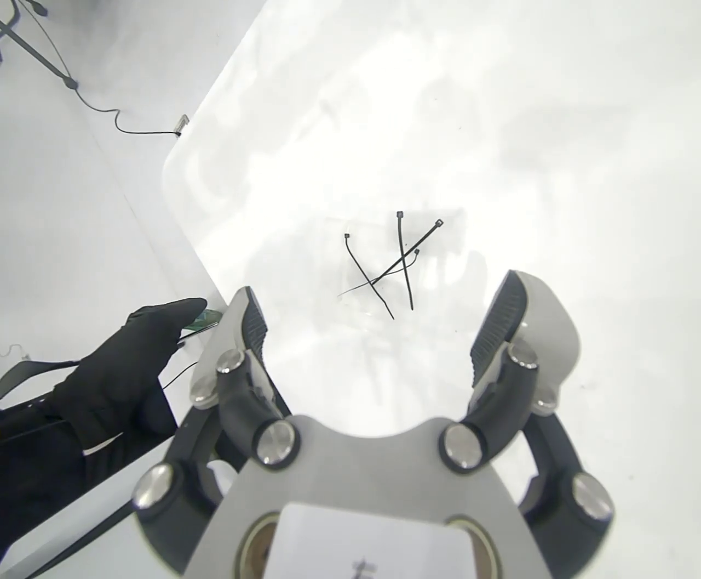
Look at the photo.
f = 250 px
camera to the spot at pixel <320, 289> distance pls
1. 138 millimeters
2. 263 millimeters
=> 2.
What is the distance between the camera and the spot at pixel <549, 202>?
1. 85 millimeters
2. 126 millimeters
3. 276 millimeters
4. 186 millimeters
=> 4.
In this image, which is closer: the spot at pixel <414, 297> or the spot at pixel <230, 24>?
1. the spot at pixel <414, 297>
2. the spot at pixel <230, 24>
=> 1.
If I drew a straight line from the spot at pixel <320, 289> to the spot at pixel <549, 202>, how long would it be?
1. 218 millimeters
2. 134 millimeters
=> 1.
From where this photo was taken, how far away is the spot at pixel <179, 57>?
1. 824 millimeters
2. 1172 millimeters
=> 2.
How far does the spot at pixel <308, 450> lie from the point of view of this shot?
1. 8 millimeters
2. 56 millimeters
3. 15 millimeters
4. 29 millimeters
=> 2.
